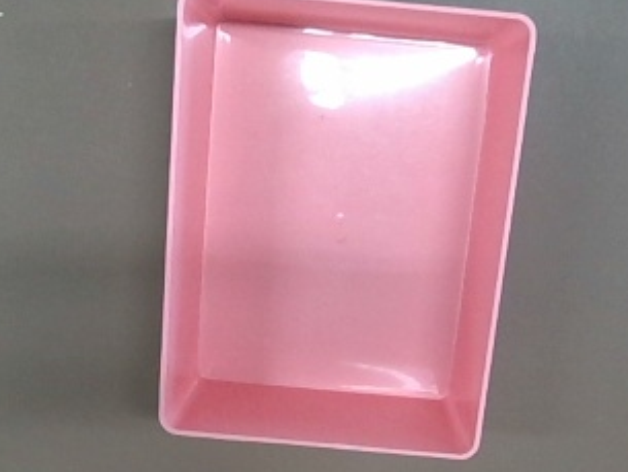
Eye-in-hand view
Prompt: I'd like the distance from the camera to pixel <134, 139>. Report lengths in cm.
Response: Pixel <134, 139> sits about 65.7 cm away.

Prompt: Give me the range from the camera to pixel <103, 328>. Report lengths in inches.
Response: It's about 26.8 in away.

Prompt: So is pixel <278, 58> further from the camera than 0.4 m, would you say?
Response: Yes.

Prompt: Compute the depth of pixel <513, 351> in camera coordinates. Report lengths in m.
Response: It's 0.672 m away.

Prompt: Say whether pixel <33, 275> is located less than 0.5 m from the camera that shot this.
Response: No.

